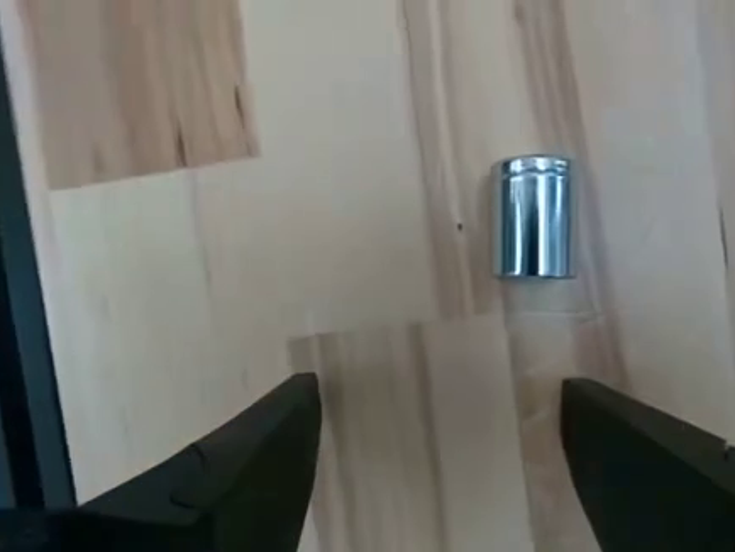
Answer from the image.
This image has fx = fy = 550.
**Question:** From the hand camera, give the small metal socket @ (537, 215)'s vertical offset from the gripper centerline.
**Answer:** up 0.038 meters

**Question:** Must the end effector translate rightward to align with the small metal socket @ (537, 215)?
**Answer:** yep

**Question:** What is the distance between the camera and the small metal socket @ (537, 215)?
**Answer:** approx. 0.092 meters

